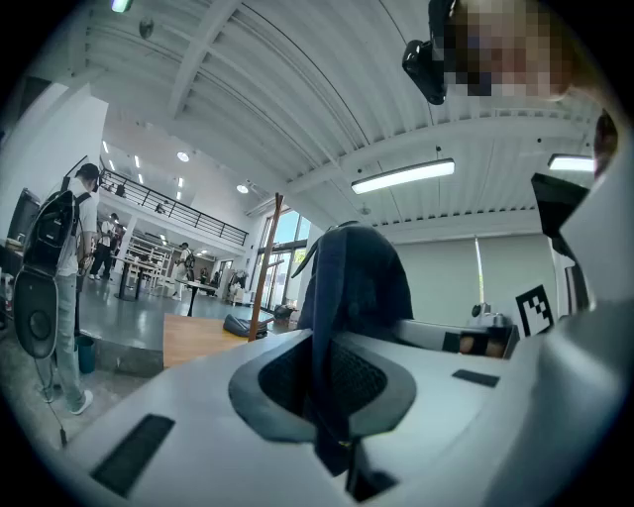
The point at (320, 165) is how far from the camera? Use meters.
Approximately 1.908 m

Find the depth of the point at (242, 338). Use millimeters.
Approximately 1108 mm

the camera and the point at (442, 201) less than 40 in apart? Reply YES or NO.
NO

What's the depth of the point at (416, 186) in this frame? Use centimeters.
Approximately 193.0 cm

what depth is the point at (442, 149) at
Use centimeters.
Approximately 120.7 cm

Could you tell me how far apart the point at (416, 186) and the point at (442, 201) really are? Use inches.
Approximately 25.2 in

